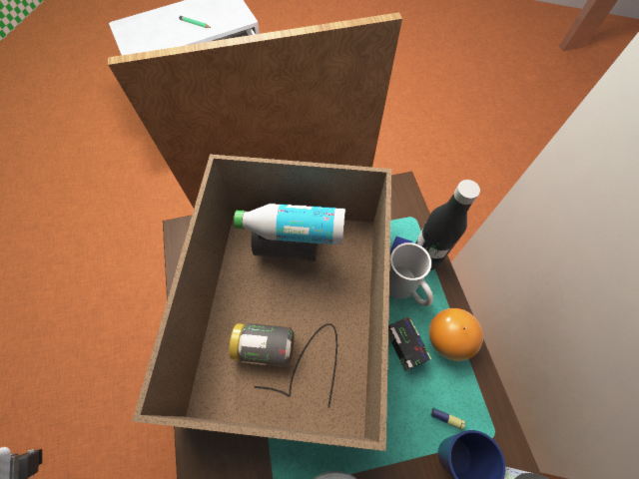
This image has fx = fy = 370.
Q1. Give me the depth of the cup @ [471, 456]. Use centimeters. Roughly is fine.
A1. 56 centimetres

Q2. Pixel [489, 454]: less than 100 centimetres from camera? Return a boolean.
A2. true

Q3. From this vantage point, how far off is the box @ [407, 343]? Use centimeters. Roughly is fine.
A3. 61 centimetres

Q4. Pixel [374, 432] vs the bottle @ [295, 224], which is nearer the lens?
A4. pixel [374, 432]

Q5. distance camera pixel [324, 384]
Use centimeters. Roughly is fine.
A5. 61 centimetres

Q6. Along the viewing direction, how far away is pixel [431, 328]? Use centimeters. Roughly is fine.
A6. 61 centimetres

